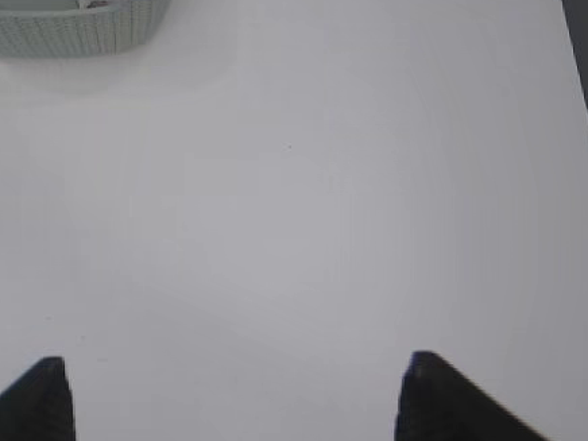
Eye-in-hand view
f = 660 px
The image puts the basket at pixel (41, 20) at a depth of 38.3 cm.
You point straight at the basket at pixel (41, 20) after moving 10.5 cm left and 2.7 cm up.
